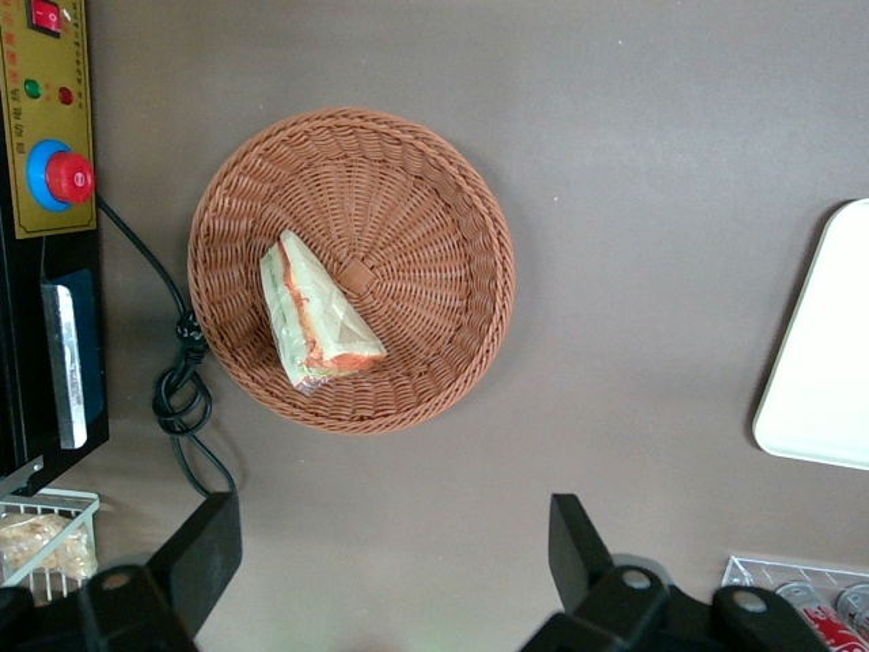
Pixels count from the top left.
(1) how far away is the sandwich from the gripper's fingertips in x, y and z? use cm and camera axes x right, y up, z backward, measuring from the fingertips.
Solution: (-7.9, 4.7, -25.5)
